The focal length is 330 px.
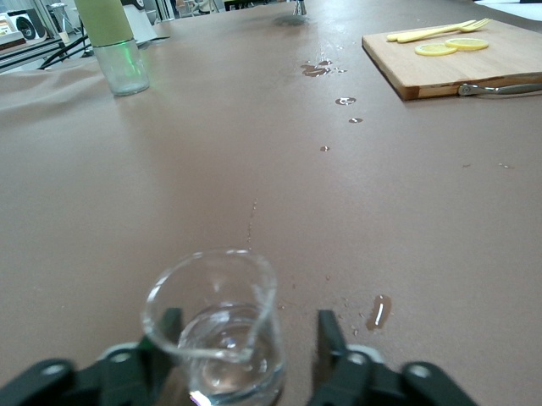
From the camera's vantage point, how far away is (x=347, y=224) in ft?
0.74

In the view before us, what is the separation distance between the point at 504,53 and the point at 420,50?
10.7 centimetres

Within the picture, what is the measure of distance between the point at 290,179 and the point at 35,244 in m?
0.21

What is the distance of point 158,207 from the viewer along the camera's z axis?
27.6 cm

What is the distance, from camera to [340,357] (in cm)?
11.5

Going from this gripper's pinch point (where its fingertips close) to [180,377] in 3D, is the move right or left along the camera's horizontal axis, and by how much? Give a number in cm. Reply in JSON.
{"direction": "left", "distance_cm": 3.3}

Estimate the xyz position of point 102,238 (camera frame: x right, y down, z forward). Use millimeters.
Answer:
(-131, 27, 252)

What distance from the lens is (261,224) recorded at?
9.44 inches

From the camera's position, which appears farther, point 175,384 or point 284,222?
point 284,222

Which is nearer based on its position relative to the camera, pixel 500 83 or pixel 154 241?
pixel 154 241

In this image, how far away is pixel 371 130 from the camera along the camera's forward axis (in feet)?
1.11

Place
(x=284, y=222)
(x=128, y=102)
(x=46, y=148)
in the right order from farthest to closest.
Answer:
(x=128, y=102), (x=46, y=148), (x=284, y=222)

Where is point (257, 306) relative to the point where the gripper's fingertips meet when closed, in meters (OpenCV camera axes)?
(0.002, -0.003, 0.017)

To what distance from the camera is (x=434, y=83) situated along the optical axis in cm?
37.8

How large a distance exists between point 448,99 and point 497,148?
0.401 feet

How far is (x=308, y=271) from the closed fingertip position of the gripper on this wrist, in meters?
0.05

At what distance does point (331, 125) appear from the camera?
0.36 metres

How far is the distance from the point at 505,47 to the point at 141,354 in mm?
567

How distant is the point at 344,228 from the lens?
22.4 centimetres

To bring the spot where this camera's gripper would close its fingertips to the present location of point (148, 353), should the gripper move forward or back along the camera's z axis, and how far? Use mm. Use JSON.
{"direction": "back", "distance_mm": 46}

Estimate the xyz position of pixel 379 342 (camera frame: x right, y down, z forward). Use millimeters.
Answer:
(51, 66, 156)

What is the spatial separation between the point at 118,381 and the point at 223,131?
324mm

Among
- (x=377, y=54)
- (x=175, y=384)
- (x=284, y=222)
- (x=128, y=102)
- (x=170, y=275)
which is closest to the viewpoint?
(x=175, y=384)

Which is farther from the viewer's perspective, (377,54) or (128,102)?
(128,102)

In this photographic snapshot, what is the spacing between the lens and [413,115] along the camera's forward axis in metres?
0.35

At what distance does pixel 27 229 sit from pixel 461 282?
1.076 ft

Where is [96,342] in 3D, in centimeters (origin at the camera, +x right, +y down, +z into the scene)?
(-9.6, 7.6, 17.7)
